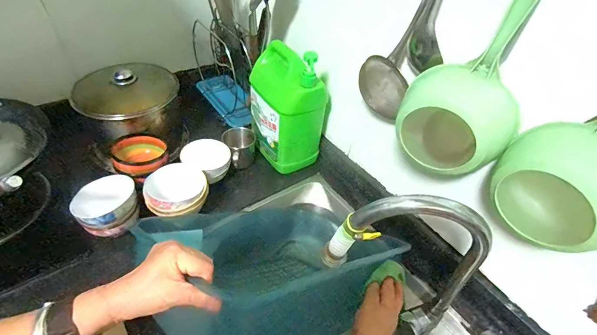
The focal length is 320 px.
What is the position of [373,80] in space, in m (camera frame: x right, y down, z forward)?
(0.139, -0.160, 0.597)

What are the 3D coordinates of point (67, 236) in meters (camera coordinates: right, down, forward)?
(-0.498, 0.148, 0.694)

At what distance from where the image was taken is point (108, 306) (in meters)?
0.33

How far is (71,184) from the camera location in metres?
0.68

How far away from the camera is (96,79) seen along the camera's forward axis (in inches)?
28.83

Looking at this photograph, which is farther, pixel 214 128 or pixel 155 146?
pixel 214 128

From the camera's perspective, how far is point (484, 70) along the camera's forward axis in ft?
1.47

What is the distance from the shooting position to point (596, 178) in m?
0.36

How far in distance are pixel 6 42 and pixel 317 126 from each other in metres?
0.74

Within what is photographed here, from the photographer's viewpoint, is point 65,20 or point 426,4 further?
point 65,20

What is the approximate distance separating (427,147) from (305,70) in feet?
0.95

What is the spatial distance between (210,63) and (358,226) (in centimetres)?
79.2

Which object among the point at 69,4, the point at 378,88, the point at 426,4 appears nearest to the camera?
the point at 426,4

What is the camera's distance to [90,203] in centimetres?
65.1

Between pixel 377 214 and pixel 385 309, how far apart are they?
17.0 cm

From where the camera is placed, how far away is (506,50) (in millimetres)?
438

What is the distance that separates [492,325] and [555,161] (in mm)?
366

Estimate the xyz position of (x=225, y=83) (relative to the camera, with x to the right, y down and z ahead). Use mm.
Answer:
(-232, -268, 1023)

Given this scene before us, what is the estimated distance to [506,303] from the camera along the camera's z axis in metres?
0.59

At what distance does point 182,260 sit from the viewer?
349 mm

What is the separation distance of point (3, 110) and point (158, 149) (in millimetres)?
302

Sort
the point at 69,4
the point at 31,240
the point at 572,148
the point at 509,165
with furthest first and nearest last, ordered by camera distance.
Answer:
1. the point at 69,4
2. the point at 31,240
3. the point at 509,165
4. the point at 572,148

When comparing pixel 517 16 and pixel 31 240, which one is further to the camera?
pixel 31 240
